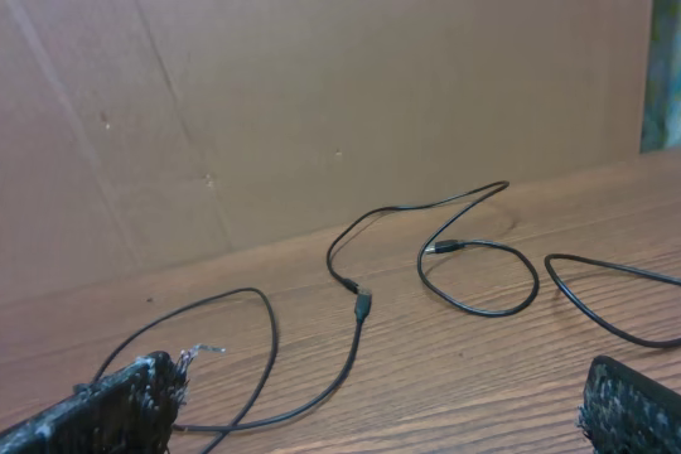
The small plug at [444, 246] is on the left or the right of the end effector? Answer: Right, as far as I can tell.
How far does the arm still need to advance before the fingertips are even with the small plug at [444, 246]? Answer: 37.8 centimetres.
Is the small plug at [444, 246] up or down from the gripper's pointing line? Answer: You'd move down.
